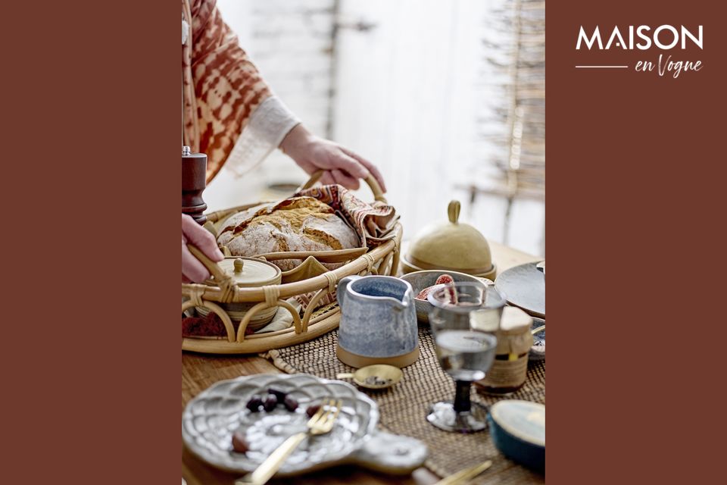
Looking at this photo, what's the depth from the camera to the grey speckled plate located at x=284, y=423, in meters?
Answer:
~1.105 meters
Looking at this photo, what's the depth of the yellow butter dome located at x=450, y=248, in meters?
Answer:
~1.539 meters
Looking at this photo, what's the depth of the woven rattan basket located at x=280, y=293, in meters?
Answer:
~1.257 meters
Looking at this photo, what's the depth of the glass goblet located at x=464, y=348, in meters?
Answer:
~1.086 meters
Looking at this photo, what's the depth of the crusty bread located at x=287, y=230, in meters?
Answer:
~1.442 meters
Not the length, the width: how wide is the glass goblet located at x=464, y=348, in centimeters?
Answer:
~6.5 centimeters
